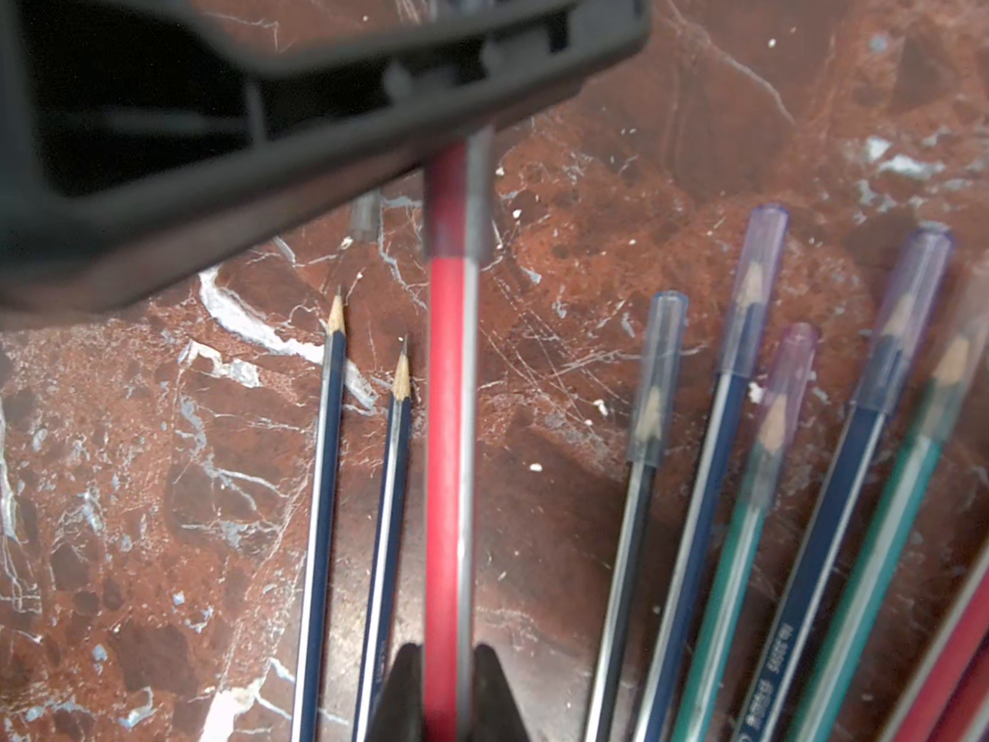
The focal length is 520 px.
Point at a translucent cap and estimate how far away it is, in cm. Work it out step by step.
Pixel: (670, 305)
Edges: (644, 462), (671, 291)
Size in the image = √((671 - 644)² + (462 - 291)²) = 173 px
Actual size ≈ 4.6 cm
Depth = focal length · actual size / size in the image = 520 · 4.6 / 173 = 13.8 cm
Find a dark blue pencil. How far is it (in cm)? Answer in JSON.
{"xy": [925, 254], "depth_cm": 13.0}
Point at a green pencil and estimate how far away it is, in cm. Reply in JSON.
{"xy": [976, 305], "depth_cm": 12.7}
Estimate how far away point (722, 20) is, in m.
0.16
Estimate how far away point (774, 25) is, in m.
0.16
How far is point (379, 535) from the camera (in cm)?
15.9
